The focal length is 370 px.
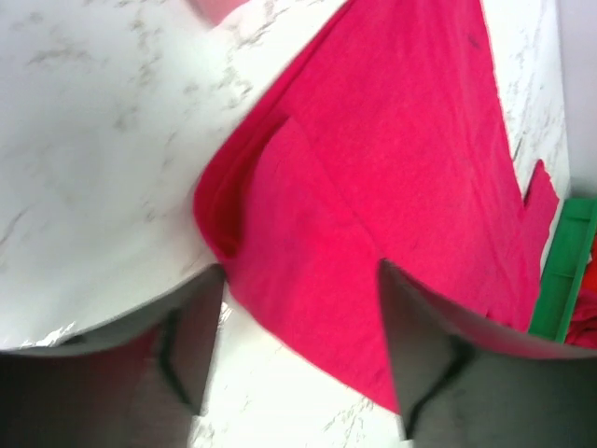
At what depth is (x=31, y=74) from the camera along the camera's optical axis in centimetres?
12.2

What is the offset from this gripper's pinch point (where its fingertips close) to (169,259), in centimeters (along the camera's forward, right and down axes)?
(1.7, -6.0, -0.3)

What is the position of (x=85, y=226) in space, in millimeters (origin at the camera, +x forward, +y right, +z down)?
(140, -85, 0)

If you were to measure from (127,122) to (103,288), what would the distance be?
6.8 cm

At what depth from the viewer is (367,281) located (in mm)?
274

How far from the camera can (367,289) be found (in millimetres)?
277

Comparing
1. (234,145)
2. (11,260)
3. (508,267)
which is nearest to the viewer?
(11,260)

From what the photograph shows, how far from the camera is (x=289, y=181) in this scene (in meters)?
0.206

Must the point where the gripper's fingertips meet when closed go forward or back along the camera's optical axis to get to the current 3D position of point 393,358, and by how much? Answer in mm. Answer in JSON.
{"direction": "back", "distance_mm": 24}

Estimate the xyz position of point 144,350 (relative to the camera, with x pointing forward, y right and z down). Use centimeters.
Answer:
(7.4, -3.3, 2.6)

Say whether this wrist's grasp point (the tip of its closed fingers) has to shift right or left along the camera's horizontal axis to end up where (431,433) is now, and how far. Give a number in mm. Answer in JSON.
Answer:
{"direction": "right", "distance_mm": 32}

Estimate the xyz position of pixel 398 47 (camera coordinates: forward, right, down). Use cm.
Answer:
(25.7, 6.7, -12.6)

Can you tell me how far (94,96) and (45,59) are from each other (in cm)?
1.8

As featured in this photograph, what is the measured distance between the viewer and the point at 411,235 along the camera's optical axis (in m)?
0.311

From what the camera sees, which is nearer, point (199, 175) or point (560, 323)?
point (199, 175)

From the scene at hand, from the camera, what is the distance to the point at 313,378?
25.5 cm

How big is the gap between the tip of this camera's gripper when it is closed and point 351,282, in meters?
0.120

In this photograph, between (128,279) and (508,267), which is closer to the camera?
(128,279)

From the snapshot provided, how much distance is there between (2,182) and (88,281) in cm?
4.6

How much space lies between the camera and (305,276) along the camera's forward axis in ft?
0.745

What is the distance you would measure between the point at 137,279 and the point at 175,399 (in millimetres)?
79

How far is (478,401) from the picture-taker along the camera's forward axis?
2.52 inches

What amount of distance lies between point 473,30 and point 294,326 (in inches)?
12.09

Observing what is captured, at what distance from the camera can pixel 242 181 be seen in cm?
18.4

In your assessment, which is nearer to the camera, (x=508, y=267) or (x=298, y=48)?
(x=298, y=48)

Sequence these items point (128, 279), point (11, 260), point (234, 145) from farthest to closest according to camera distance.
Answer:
point (234, 145)
point (128, 279)
point (11, 260)

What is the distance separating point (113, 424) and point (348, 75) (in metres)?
0.215
